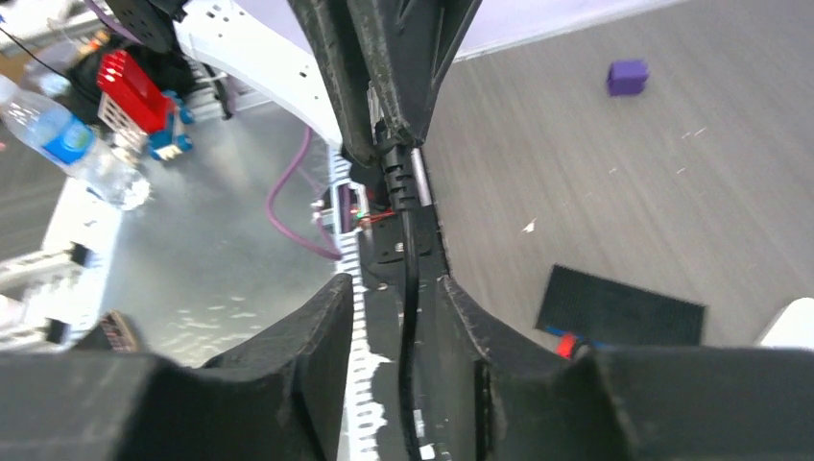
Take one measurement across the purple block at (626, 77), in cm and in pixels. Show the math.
Physical size: about 4.2 cm
Opposite edges: (626, 61), (628, 94)
Size in pixels = sqrt((628 - 626)^2 + (94 - 61)^2) = 33 px
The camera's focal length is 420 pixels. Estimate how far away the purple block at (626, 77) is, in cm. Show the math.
Distance from the camera = focal length * physical size / size in pixels = 420 * 4.2 / 33 = 53.5 cm
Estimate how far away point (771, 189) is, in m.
0.443
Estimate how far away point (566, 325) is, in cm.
39.4
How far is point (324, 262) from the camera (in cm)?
51.1
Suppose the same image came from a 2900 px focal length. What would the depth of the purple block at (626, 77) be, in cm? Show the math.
Distance from the camera = focal length * physical size / size in pixels = 2900 * 4.2 / 33 = 369.1 cm
